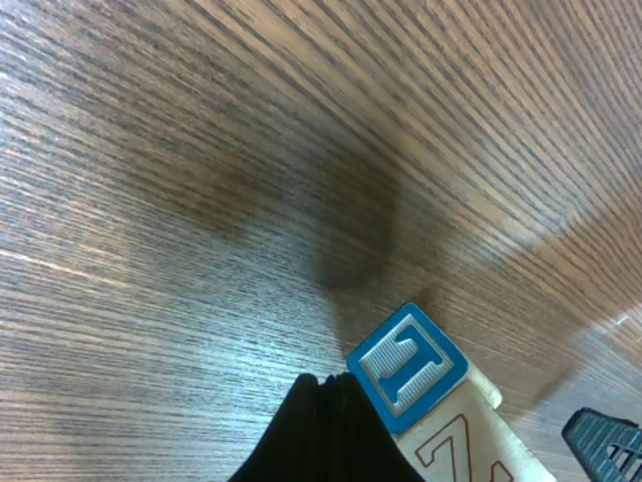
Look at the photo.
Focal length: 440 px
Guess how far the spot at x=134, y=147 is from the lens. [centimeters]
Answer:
Approximately 8.3 cm.
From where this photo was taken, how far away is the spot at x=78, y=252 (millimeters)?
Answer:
Roughly 89 mm.
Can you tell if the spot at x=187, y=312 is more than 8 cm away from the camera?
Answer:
Yes
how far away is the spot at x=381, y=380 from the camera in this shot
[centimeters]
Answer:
It's roughly 12.5 cm from the lens.
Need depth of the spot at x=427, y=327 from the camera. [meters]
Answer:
I'd say 0.128 m.
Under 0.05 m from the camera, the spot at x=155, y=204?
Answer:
No
